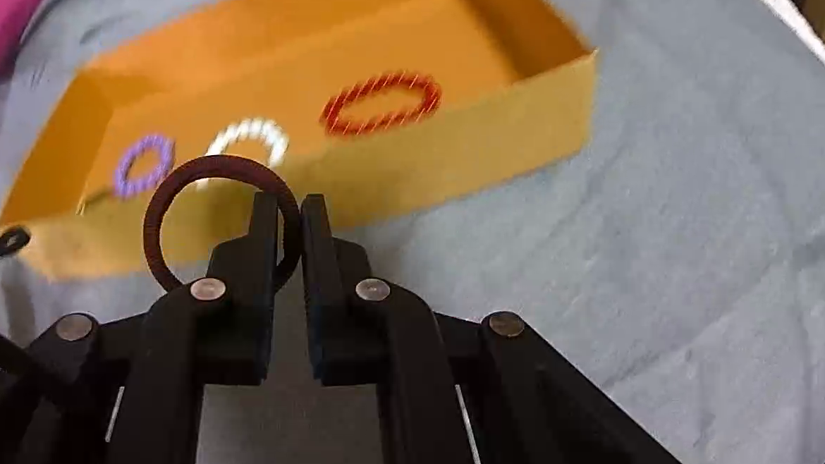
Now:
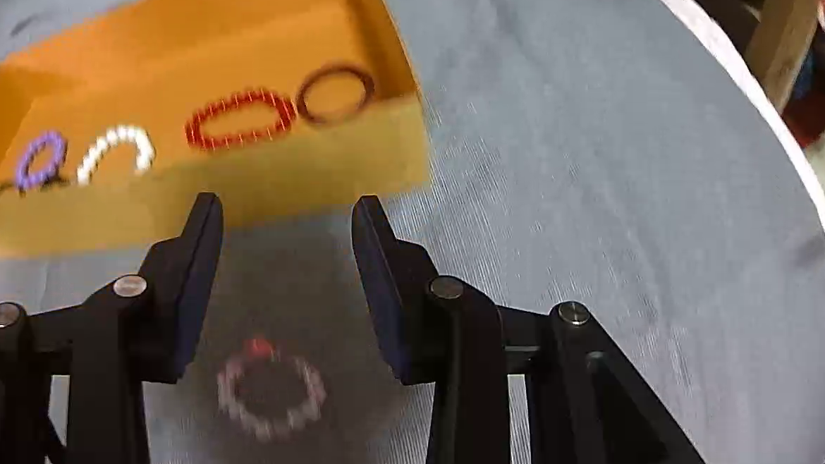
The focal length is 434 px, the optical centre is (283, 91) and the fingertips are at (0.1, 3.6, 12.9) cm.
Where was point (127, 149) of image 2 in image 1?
[255, 143]
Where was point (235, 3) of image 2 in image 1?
out of view
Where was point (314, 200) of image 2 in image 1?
[482, 176]
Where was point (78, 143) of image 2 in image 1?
[190, 143]
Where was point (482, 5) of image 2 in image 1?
out of view
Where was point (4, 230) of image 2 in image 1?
[106, 242]
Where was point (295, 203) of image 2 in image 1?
[462, 181]
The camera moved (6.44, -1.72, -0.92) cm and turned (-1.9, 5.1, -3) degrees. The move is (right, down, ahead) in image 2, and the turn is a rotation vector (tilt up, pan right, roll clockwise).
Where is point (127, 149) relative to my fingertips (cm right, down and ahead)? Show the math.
In image 1: (255, 143)
Lens distortion: too large to triangulate
Depth by eye ≈ 29.2 cm
Right of the camera ≈ -11.1 cm
Down from the camera ≈ 4.1 cm
Offset = (right, down, depth) - fingertips = (-11.1, 4.1, 29.2) - (0.1, 3.6, 12.9) = (-11.2, 0.5, 16.3) cm
Is that point where the fingertips would close? no
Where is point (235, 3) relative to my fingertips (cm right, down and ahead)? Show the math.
In image 1: out of view, so can't triangulate
Depth by eye ≈ 35.2 cm
Right of the camera ≈ -3.9 cm
Down from the camera ≈ -7.3 cm
Offset = (right, down, depth) - fingertips = (-3.9, -7.3, 35.2) - (0.1, 3.6, 12.9) = (-4.0, -10.9, 22.3) cm
Is that point where the fingertips would close? no
